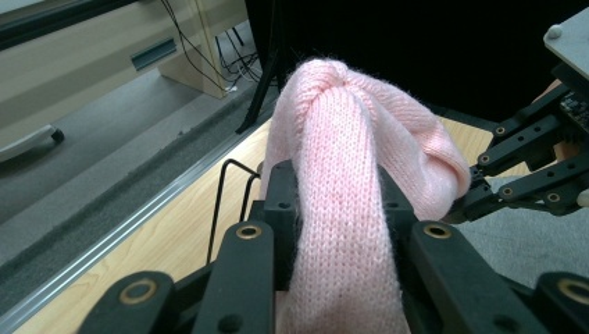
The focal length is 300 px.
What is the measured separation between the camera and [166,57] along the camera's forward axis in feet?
4.356

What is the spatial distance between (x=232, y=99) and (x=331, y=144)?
1.631m

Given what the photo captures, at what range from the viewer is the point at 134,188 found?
124.1 centimetres

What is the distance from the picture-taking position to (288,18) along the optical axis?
1.337 m

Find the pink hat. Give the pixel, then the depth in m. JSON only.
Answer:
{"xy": [347, 173], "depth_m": 0.083}

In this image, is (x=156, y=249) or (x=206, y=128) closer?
(x=156, y=249)

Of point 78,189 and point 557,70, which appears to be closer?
point 557,70

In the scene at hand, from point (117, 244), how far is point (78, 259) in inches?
5.01

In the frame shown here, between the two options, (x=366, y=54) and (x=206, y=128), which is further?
(x=206, y=128)

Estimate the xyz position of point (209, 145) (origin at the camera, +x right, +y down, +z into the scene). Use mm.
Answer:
(-397, -100, 1394)

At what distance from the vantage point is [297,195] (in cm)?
8.8

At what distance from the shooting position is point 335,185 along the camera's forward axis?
0.082 meters

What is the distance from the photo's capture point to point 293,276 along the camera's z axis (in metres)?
0.079

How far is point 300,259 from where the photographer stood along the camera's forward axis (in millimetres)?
77

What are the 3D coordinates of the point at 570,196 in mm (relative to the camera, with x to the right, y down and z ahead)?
(154, 17, 168)

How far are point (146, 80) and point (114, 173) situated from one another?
0.782m

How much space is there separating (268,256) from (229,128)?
1457 mm

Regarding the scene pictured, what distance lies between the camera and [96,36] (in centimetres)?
107.6
